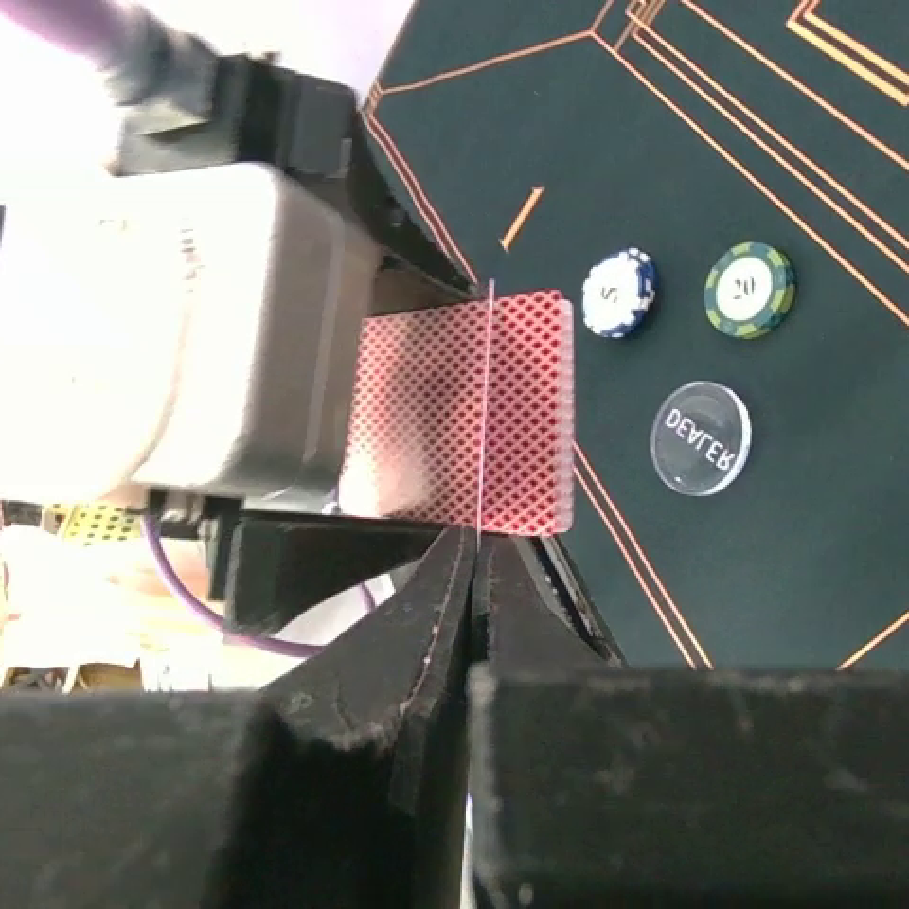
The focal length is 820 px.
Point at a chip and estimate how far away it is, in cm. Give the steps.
Position in the image: (750, 288)
Endpoints: (722, 332), (776, 250)
Span in pixels = √((776 − 722)² + (332 − 250)²) = 98 px
Actual span ≈ 4.0 cm
Distance from the camera = focal length × actual span ÷ span in pixels = 820 × 4.0 ÷ 98 = 33.5 cm
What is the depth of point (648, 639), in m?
0.368
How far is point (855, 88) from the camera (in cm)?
32.3
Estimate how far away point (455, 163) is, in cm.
54.1
